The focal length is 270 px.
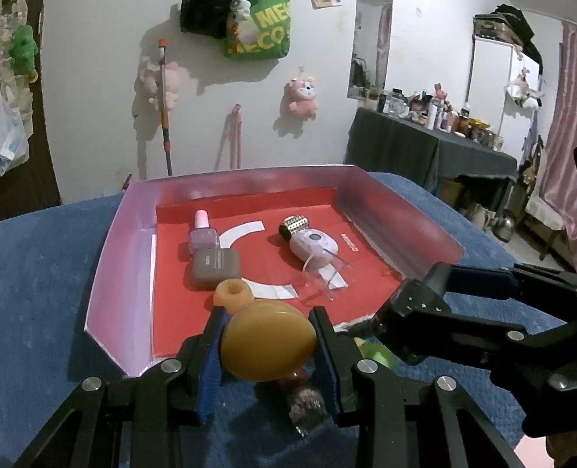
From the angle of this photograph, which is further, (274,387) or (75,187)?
(75,187)

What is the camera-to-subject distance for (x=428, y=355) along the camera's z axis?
9.3 centimetres

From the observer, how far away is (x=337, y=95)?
1499 mm

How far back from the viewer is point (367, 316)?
7.48 inches

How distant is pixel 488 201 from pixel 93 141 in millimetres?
2727

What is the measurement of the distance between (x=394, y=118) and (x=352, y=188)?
129.7 cm

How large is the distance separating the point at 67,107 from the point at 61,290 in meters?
1.34

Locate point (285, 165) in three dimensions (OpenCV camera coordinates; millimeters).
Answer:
(-14, -423, 1630)

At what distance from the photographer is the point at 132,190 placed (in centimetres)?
28.2

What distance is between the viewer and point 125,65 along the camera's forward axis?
965mm

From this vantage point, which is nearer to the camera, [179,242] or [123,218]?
[123,218]

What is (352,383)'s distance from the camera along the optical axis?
0.07 m

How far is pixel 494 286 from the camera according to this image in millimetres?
135

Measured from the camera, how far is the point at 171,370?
0.231 feet

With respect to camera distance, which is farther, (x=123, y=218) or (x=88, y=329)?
(x=123, y=218)

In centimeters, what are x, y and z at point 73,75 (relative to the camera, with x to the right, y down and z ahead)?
(-104.2, -82.3, 85.4)

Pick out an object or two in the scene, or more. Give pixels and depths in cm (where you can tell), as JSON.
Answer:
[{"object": "grey-brown case", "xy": [215, 268], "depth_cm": 24.8}, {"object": "clear cap", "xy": [325, 279]}, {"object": "orange ring", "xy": [231, 292]}, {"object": "lilac shaver", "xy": [309, 246], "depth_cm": 28.7}, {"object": "pink-walled tray", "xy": [125, 246], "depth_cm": 23.6}, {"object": "pink-capped polish bottle", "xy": [204, 235], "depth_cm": 28.8}]

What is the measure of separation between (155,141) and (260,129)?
0.58m
